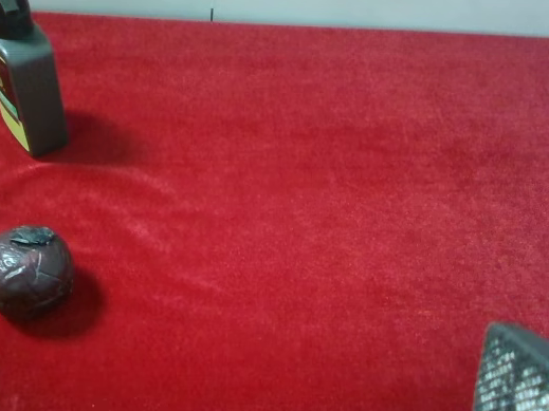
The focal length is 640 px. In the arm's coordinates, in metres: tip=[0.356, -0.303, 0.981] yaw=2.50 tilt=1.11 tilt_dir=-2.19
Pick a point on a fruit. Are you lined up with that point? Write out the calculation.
Fruit: pixel (25, 266)
Spot straight below the gripper: below the image
Offset right in the image ≈ -0.121 m
Offset up in the image ≈ 0.174 m
Image right, in the arm's axes = (cos(yaw), sin(yaw)) = (cos(2.50), sin(2.50)) = (-0.801, 0.598)
Image up, in the arm's axes = (-sin(yaw), cos(yaw)) = (-0.598, -0.801)
Move = offset right × image right + offset up × image up = -0.121 × (-0.801, 0.598) + 0.174 × (-0.598, -0.801) = (-0.007, -0.212) m
Target = tip + move = (0.356, -0.303) + (-0.007, -0.212) = (0.349, -0.515) m
Length of the move = √((-0.007)² + (-0.212)²) = 0.212 m
Lined up (within 0.02 m)? 0.212 ≥ 0.02, so no
